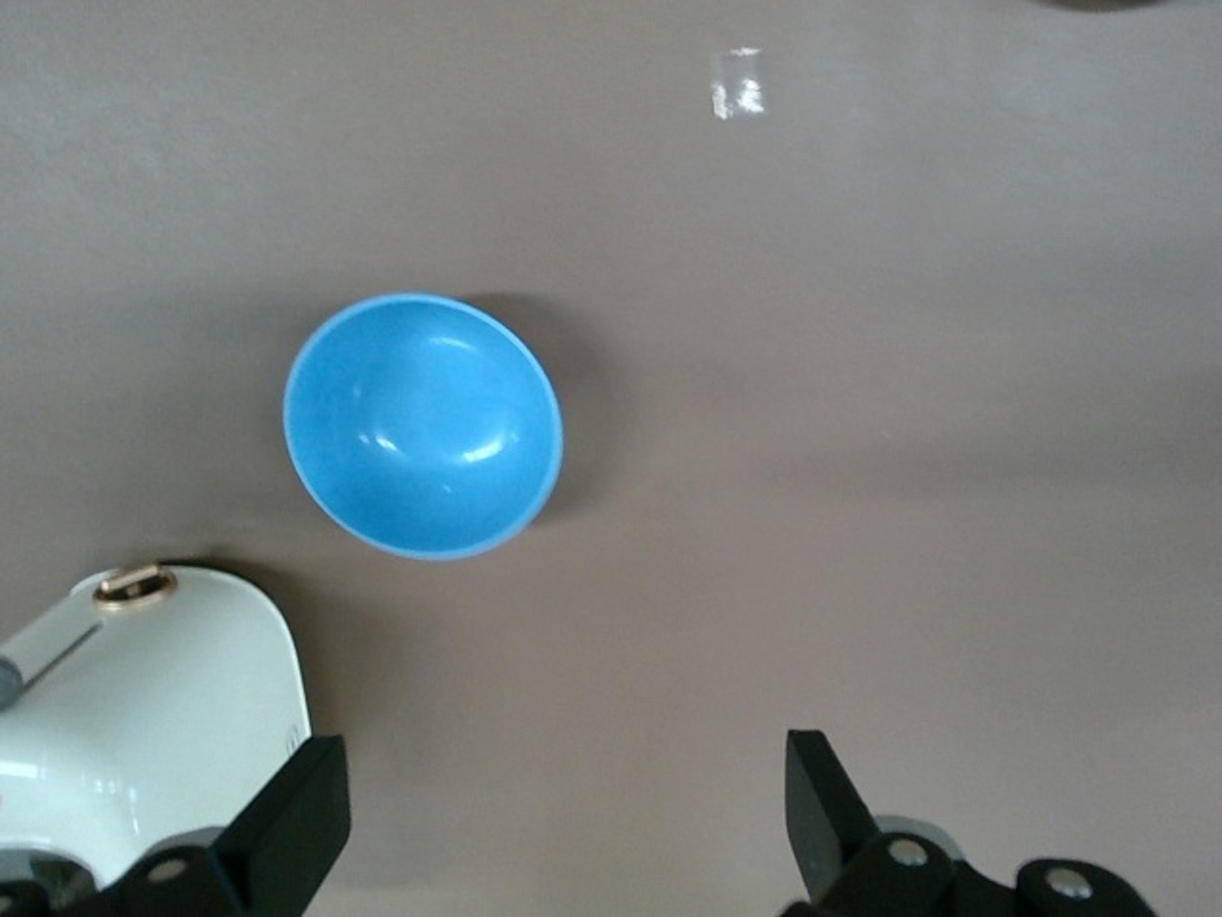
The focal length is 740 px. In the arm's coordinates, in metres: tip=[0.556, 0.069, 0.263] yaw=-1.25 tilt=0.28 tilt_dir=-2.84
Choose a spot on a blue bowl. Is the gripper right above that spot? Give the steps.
Blue bowl: pixel (422, 415)
Spot straight below the gripper: (599, 408)
Offset right in the image ≈ -0.096 m
Offset up in the image ≈ 0.001 m
Image right, in the arm's axes = (cos(yaw), sin(yaw)) = (cos(-1.25), sin(-1.25)) = (0.315, -0.949)
Image up, in the arm's axes = (-sin(yaw), cos(yaw)) = (0.949, 0.315)
Move = offset right × image right + offset up × image up = -0.096 × (0.315, -0.949) + 0.001 × (0.949, 0.315) = (-0.029, 0.091) m
Target = tip + move = (0.556, 0.069) + (-0.029, 0.091) = (0.527, 0.160) m
Distance to move = √((-0.029)² + 0.091²) = 0.096 m
Lined up (within 0.02 m)? 0.096 ≥ 0.02, so no
